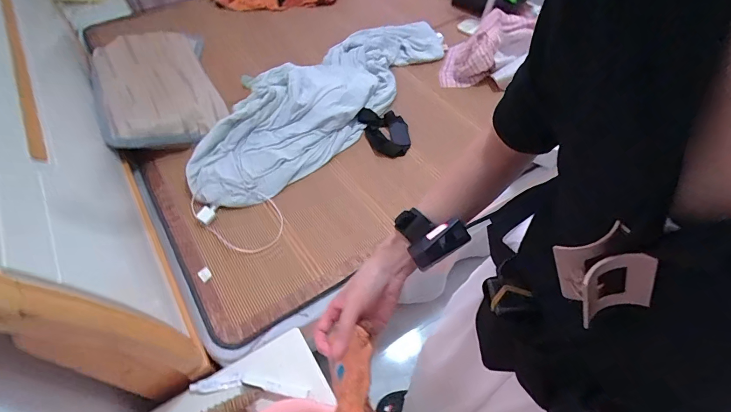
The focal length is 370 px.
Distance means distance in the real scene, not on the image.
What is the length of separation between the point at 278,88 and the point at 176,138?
411mm

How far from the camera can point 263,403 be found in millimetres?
801

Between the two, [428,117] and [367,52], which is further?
[367,52]

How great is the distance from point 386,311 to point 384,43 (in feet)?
4.761

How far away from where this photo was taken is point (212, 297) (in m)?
0.983

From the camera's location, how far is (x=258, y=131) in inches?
51.00

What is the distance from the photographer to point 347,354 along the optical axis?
412 mm

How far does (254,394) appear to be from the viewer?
0.803 meters

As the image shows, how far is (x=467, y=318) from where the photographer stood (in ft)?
2.054

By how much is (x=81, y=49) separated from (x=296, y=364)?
210.0cm

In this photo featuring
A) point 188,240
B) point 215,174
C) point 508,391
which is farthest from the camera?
point 215,174

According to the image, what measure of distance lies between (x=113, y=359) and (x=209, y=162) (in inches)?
29.55

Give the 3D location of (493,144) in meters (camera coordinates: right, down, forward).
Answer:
(0.152, -0.073, 0.443)

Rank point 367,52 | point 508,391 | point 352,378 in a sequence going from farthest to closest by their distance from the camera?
1. point 367,52
2. point 508,391
3. point 352,378

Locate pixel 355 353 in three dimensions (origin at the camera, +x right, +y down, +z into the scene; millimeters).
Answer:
(-11, 164, 416)

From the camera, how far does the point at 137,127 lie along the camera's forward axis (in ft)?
4.159

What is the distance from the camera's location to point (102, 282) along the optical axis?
38.22 inches

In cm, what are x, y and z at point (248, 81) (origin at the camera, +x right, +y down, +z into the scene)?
(-49.3, -52.3, 156.4)

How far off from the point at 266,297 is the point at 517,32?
1.357m

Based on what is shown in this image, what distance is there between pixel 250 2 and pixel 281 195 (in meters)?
1.690

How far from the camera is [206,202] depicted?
1.166 metres

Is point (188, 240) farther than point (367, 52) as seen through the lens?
No

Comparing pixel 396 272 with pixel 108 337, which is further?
pixel 108 337
